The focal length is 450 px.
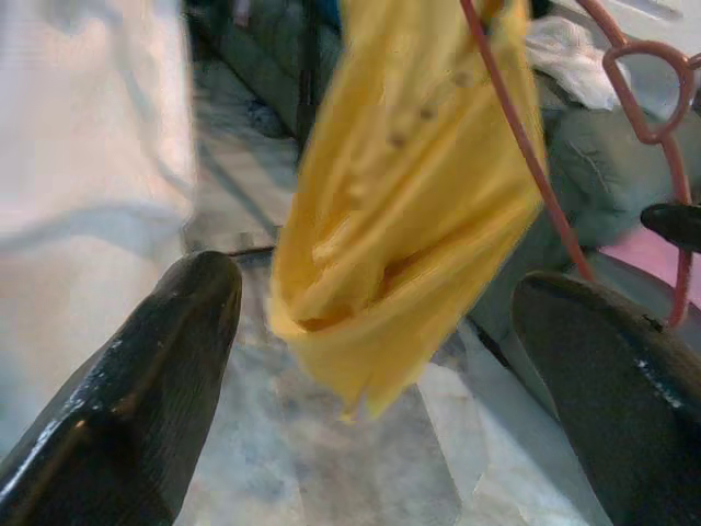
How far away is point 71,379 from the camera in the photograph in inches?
2.41

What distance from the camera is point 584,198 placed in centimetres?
82.7

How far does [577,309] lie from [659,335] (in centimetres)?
1.4

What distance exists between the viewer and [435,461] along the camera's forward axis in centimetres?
86.2

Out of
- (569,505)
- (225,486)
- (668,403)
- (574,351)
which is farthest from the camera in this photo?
(569,505)

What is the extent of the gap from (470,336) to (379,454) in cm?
40.3

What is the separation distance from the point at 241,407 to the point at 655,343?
0.823 meters

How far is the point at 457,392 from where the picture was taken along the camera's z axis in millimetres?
985

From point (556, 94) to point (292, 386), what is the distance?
744mm

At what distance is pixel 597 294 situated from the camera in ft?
0.273

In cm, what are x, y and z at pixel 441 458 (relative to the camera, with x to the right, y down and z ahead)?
(16.8, 37.9, 87.2)

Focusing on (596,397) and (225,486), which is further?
(225,486)

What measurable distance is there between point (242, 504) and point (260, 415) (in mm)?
148

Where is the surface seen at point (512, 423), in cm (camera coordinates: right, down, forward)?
(34.6, 35.2, 98.8)

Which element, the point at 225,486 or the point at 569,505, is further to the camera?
the point at 569,505

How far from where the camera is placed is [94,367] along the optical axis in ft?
0.201

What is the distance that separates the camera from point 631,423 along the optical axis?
0.216 ft

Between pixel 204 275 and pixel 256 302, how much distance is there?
896 millimetres

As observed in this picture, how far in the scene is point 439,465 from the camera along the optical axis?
86.1cm

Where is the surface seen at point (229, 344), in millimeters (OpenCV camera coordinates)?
(-27, 17, 94)

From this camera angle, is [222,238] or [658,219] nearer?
[658,219]

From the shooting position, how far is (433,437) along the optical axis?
89.3cm

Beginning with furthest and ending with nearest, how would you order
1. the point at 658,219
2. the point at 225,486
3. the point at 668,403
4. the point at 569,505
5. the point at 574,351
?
the point at 569,505
the point at 225,486
the point at 658,219
the point at 574,351
the point at 668,403
